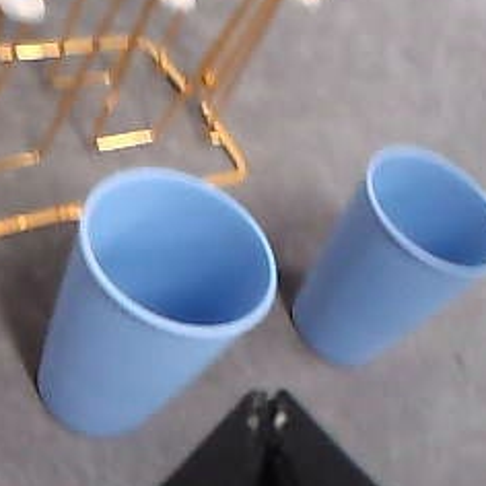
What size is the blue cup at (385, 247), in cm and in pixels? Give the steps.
True size: about 12.2 cm
Opposite edges: (294, 314), (474, 184)
Size in pixels = sqrt((474 - 294)^2 + (314 - 184)^2) = 222 px
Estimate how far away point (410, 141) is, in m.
0.691
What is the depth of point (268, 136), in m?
0.617
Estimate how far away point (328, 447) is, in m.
0.110
